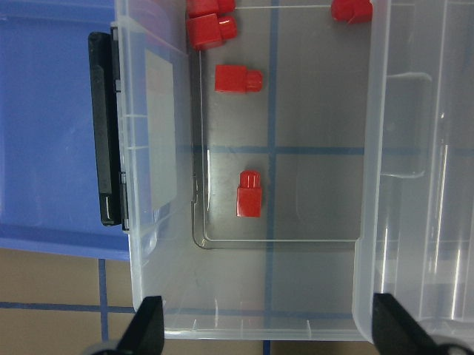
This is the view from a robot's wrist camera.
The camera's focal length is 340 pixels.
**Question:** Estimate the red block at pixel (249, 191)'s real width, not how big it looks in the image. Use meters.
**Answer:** About 0.031 meters, judging by the image.

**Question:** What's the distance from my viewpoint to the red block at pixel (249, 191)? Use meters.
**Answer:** It's 0.428 meters away.

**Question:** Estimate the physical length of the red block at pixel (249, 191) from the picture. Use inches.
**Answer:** That's around 2.2 inches.

